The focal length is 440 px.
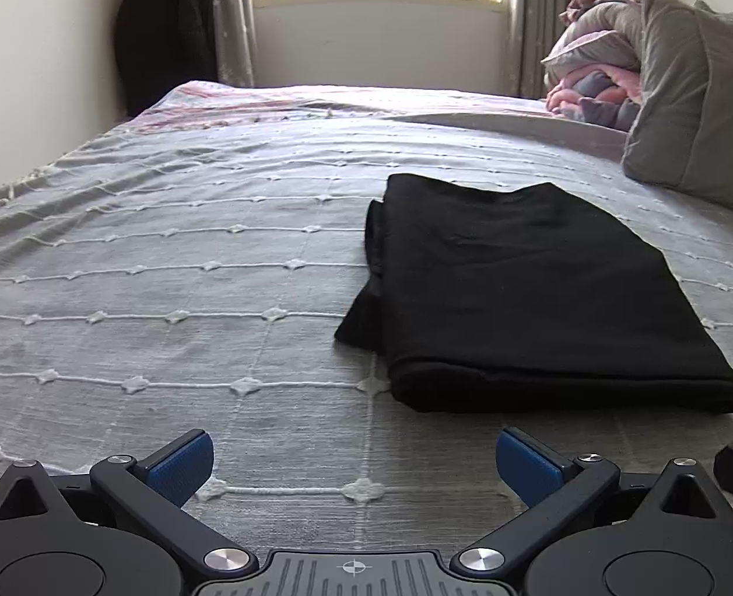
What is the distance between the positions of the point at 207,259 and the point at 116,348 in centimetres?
12.2

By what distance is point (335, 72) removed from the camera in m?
2.245

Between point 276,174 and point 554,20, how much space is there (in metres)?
2.302

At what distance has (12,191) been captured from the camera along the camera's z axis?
510mm

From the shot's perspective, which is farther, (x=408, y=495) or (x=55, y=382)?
(x=55, y=382)

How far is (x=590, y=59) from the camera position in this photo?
887mm

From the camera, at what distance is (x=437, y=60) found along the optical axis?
222.6cm

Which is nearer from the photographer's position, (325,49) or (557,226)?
(557,226)

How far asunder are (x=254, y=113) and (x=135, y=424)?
3.090ft

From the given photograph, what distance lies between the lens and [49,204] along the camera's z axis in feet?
1.450

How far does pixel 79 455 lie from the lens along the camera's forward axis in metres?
0.184

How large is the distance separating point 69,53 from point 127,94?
49.1cm

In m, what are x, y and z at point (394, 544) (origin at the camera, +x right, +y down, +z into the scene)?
(0.012, 0.101, 0.158)

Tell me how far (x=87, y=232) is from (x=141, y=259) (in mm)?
122

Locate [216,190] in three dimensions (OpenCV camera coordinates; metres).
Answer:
(-0.179, -0.131, 0.490)

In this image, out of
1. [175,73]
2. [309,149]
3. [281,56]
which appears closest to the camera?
[309,149]

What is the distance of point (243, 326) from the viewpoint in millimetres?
279

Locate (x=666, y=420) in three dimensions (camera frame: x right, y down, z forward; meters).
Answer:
(0.179, 0.069, 0.206)

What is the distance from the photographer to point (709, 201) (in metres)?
0.597

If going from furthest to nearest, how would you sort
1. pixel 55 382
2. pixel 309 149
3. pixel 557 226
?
pixel 309 149
pixel 557 226
pixel 55 382

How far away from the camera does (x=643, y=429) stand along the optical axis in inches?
7.97

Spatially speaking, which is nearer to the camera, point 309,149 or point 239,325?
point 239,325

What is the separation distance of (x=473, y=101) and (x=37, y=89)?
1615mm
